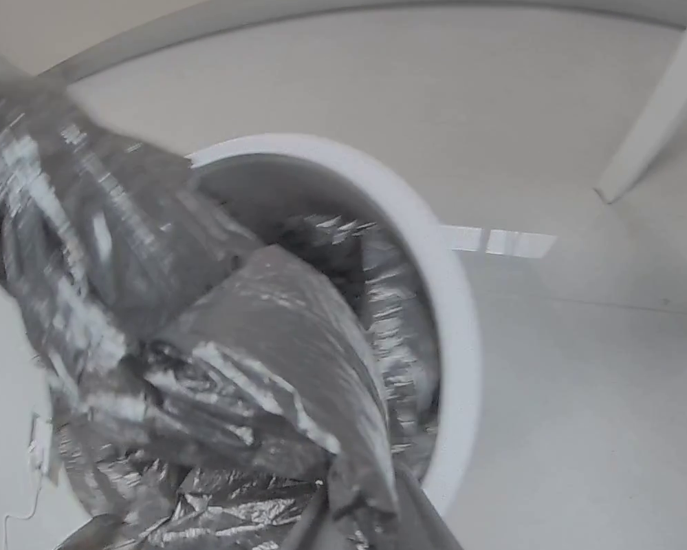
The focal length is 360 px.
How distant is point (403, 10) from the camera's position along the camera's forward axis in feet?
1.601

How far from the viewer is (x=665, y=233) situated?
11.97 inches

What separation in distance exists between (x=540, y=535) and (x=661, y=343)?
234 millimetres

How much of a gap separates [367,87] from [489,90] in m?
0.167

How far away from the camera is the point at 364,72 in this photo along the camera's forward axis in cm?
47.2

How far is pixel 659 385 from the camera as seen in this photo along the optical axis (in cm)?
27.4

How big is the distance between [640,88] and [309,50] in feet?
1.628

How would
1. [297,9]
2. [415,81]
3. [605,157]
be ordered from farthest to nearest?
1. [297,9]
2. [415,81]
3. [605,157]

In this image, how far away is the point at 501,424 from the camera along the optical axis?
31.9 cm

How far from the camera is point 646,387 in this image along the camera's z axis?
0.915 feet

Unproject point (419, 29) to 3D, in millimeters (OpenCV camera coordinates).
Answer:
(112, -372, 467)

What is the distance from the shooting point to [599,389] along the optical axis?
296 mm

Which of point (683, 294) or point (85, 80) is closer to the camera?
point (683, 294)

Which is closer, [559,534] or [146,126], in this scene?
[559,534]

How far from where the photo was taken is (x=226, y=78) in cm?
56.2

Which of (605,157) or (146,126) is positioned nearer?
(605,157)

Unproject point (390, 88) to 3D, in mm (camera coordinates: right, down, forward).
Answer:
(62, -256, 451)

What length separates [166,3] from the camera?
48.8 centimetres

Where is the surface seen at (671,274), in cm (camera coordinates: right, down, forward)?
(35.4, -0.1, 29.3)

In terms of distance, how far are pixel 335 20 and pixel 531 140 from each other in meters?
0.388

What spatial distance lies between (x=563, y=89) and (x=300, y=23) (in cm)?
44.6

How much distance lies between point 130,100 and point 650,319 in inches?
37.76

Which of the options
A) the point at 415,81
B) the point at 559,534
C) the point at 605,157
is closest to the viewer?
the point at 559,534
